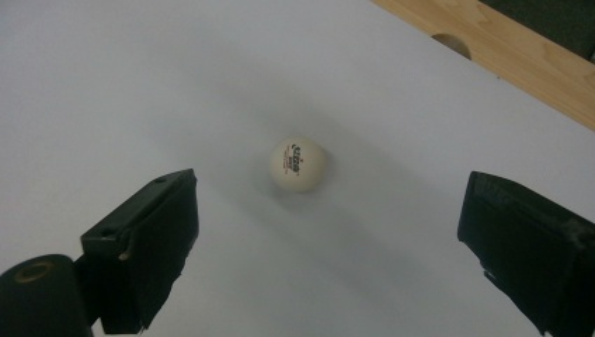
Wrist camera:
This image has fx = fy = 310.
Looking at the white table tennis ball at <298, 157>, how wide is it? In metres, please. About 0.039 m.
